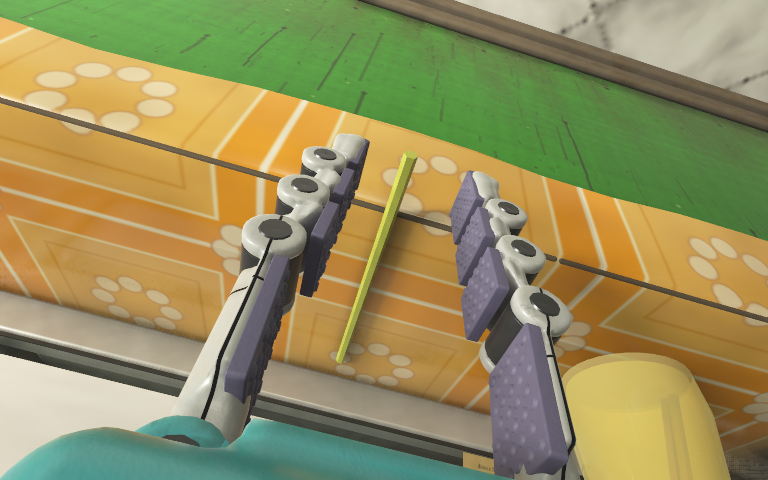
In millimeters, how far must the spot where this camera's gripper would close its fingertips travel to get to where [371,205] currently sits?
71

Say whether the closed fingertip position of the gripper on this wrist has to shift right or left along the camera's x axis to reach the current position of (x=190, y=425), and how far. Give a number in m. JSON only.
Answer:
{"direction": "left", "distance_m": 0.036}

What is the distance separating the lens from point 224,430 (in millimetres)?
62

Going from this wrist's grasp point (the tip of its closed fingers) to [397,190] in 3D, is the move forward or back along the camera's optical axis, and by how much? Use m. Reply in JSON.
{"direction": "forward", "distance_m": 0.050}

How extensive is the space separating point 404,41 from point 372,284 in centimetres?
49.0

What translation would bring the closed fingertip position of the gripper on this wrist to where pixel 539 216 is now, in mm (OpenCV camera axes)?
(87, 0, 95)

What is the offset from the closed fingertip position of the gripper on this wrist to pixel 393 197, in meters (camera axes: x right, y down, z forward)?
(-0.005, -0.007, 0.054)

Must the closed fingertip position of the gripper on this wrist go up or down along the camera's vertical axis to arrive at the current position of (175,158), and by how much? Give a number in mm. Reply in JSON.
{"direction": "up", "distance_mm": 29}

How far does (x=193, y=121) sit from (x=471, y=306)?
7.62 inches

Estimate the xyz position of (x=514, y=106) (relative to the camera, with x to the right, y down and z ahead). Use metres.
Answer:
(0.180, -0.184, 0.542)

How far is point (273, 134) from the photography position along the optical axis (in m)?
0.234

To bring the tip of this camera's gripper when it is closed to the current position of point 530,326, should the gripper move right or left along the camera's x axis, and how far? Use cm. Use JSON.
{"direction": "right", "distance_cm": 2.4}

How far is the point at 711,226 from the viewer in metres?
0.282

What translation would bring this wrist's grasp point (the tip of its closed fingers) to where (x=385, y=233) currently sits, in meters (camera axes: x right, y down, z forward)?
(-0.009, 0.011, 0.072)

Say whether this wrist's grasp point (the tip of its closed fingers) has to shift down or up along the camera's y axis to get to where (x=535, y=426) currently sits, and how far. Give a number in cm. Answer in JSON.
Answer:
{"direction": "down", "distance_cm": 5.0}

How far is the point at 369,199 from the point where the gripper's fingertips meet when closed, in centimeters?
7.2

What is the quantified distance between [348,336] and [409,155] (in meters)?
0.166

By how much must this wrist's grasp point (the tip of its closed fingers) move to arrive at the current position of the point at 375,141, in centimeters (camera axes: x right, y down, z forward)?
(-1.5, -4.9, 10.6)

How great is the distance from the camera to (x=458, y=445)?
13.40 inches

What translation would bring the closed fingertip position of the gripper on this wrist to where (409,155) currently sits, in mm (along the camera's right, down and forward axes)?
(3, -25, 38)
